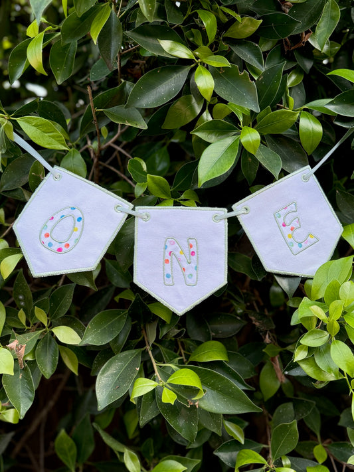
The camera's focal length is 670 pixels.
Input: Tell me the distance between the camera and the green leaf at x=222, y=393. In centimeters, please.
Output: 82.6 centimetres
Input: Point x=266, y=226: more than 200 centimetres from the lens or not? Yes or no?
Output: no
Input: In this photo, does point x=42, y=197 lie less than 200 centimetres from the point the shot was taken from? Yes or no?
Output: yes
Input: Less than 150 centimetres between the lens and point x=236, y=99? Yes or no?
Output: yes
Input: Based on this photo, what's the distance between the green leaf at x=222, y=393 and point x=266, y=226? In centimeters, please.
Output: 21.2 centimetres
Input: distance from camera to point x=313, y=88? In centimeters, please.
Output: 95.3 centimetres
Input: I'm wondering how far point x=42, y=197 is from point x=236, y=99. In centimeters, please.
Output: 25.9 centimetres
